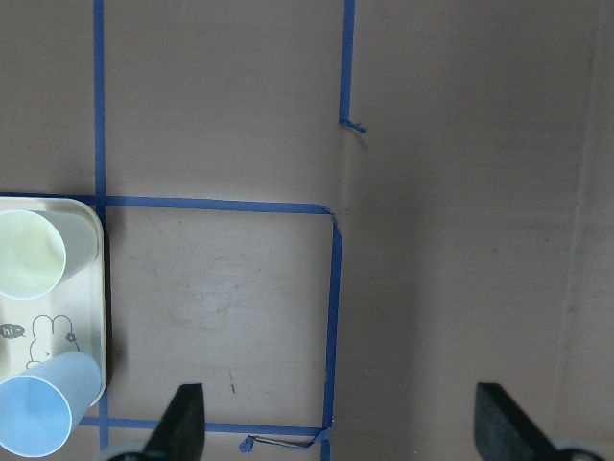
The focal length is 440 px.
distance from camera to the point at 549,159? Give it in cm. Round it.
44
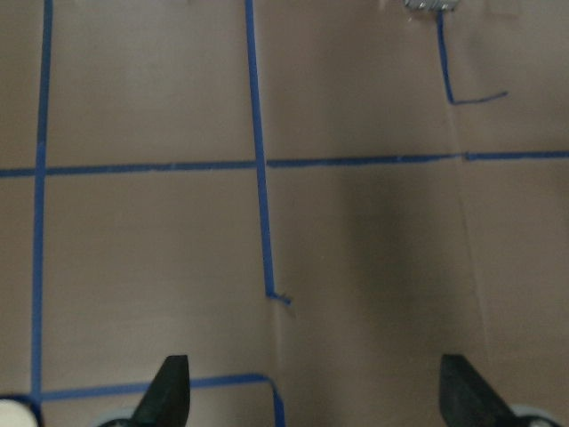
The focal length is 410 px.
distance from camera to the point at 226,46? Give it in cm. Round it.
47
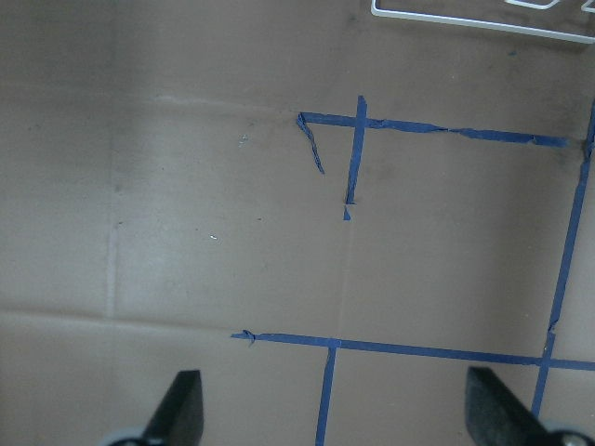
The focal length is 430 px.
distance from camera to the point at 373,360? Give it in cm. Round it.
49
